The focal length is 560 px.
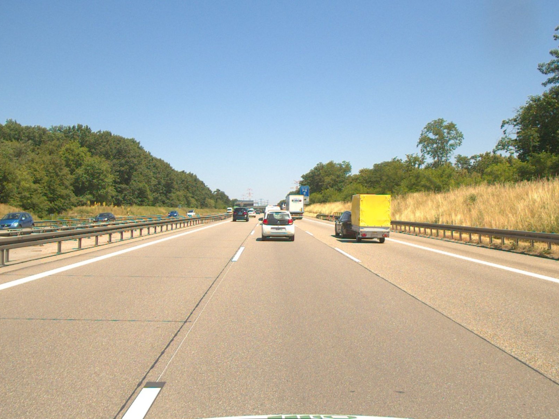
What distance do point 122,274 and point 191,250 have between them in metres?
7.83

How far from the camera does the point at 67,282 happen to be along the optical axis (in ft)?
38.4

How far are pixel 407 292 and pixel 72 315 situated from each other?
19.6 ft

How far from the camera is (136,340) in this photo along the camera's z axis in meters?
6.61

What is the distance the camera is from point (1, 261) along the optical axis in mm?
16164

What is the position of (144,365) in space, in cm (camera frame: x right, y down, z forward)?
(-137, 151, 575)

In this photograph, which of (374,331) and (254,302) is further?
(254,302)

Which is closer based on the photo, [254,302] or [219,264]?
[254,302]

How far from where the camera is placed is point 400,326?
24.8 ft

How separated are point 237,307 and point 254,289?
1.95 m

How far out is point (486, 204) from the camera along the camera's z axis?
34729 mm

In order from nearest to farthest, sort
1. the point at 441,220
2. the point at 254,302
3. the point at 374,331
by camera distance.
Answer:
the point at 374,331 < the point at 254,302 < the point at 441,220

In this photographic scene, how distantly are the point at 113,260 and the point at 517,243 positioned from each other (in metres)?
17.2

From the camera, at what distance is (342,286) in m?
11.5

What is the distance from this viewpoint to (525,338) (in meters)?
6.94

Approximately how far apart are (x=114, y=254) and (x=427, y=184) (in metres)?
46.0

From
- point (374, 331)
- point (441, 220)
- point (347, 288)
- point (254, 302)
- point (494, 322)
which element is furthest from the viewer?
point (441, 220)

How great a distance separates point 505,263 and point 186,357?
45.6 ft

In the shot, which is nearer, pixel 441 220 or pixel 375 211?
pixel 375 211

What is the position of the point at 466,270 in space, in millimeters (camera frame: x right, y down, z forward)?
(4922, 1543, 14864)

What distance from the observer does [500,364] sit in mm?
5722

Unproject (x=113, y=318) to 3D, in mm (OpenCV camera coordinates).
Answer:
(-2315, 1455, 7901)

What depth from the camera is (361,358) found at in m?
5.90
